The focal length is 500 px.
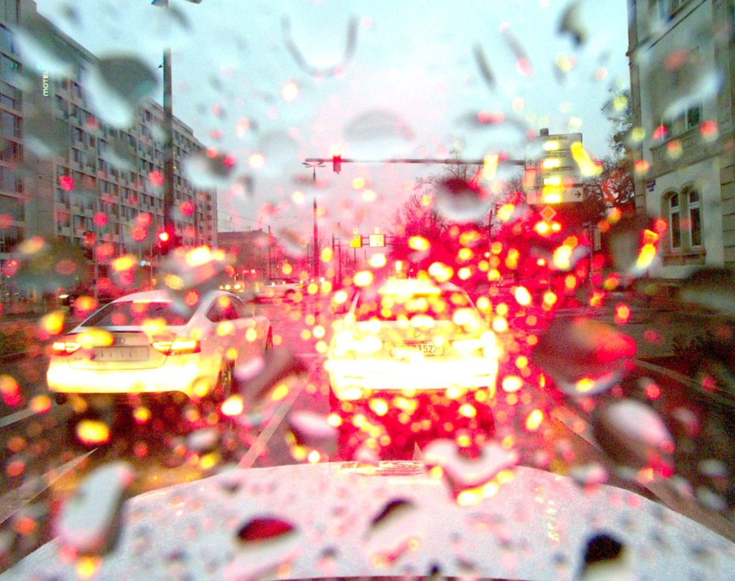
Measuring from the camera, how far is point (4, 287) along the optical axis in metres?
54.7

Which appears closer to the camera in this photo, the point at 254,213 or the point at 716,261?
the point at 716,261

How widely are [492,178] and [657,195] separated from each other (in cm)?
583

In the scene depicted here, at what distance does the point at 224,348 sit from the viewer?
5.94m

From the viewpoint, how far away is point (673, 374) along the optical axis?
7.02m

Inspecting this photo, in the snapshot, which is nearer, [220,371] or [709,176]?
[220,371]

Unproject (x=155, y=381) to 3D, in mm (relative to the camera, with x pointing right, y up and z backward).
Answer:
(-2176, -910, -5231)

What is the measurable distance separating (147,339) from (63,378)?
3.00ft

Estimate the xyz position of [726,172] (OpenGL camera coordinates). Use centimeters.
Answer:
(966, 315, -1332)

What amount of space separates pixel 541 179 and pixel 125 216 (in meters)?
73.7

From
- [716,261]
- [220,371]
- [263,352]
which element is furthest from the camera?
[716,261]

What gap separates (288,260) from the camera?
4878 cm

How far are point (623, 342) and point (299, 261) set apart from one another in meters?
36.8

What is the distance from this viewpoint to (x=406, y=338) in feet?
16.5

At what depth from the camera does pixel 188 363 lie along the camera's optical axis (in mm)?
5387

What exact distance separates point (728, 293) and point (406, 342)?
12733mm

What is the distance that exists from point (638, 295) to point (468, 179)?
639 centimetres

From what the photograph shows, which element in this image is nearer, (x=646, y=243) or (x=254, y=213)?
(x=646, y=243)

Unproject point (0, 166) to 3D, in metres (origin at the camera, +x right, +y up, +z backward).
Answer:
(-39.41, 13.14, -53.93)

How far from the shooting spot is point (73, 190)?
208 ft

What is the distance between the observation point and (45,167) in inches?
2339

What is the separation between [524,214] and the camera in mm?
16350

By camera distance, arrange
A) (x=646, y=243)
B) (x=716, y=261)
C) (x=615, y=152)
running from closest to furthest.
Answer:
1. (x=716, y=261)
2. (x=615, y=152)
3. (x=646, y=243)
